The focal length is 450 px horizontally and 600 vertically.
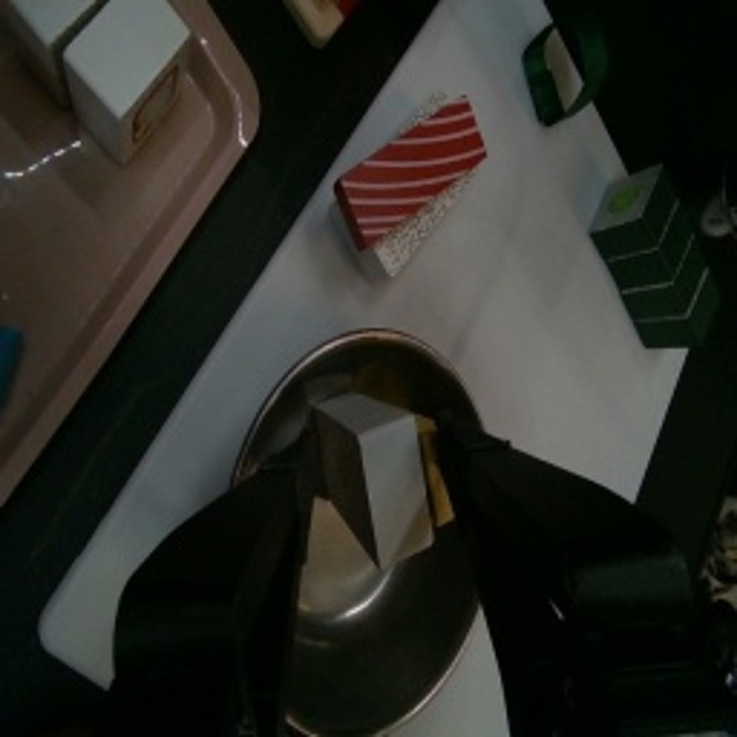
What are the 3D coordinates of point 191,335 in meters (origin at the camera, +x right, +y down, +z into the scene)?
(-0.075, -0.011, 0.190)

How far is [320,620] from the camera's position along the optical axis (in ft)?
0.68

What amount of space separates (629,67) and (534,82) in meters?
0.10

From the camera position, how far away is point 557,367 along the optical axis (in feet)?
0.92

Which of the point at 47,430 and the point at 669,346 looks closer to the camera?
the point at 47,430

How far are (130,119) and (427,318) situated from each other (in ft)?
0.48

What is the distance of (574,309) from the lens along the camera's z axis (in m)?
0.28

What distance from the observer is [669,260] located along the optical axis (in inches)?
10.60

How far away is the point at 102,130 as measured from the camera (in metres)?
0.16

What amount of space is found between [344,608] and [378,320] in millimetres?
105

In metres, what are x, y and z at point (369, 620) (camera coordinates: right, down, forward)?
(0.000, 0.087, 0.210)

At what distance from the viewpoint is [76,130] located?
0.17 m

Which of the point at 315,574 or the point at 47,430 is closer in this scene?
the point at 47,430

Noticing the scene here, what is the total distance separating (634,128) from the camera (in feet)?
1.02

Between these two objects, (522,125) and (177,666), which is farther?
(522,125)

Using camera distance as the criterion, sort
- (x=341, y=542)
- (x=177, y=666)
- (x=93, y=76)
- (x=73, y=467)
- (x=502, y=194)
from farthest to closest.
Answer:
1. (x=502, y=194)
2. (x=341, y=542)
3. (x=73, y=467)
4. (x=93, y=76)
5. (x=177, y=666)

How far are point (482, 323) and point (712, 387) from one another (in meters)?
0.24

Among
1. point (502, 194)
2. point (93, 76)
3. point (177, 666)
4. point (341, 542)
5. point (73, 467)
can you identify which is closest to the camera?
point (177, 666)

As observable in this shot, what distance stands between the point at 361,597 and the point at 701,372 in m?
0.31

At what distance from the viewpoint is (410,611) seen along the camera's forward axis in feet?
0.68

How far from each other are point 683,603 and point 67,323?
19.5cm

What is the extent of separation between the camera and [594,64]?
23.6 centimetres

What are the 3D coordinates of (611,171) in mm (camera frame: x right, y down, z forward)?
(162, -100, 298)
